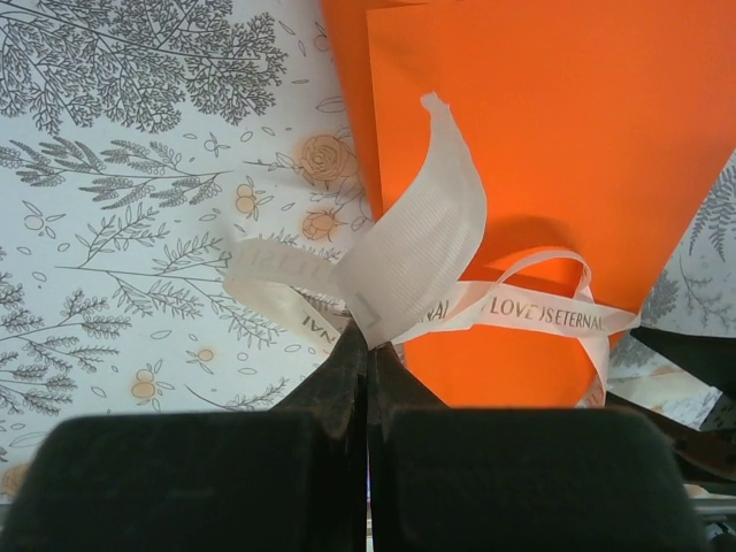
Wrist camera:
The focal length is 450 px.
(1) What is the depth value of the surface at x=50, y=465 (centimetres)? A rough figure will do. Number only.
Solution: 3
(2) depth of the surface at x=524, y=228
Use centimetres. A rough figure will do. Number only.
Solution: 28
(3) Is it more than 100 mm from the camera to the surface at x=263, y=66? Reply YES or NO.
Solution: YES
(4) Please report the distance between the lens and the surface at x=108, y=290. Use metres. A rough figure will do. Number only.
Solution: 0.25
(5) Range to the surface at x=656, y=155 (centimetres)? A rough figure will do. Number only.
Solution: 27
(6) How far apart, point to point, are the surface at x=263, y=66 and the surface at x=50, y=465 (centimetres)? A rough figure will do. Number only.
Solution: 25
